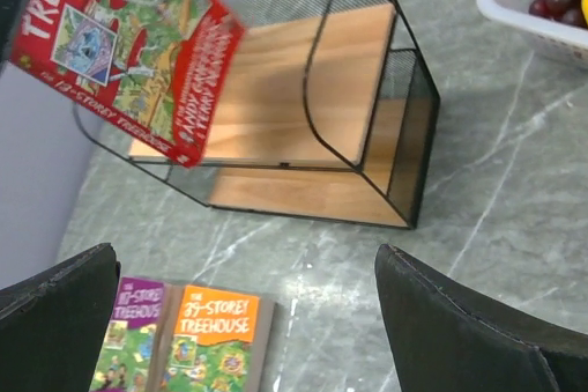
The depth of the red book is 12.4 inches.
I need to move sideways to line up with the red book, and the move is 3.5 inches left.
The along-axis distance from the fingertips to the wooden board located at (260, 127) works out to 9.5 inches.
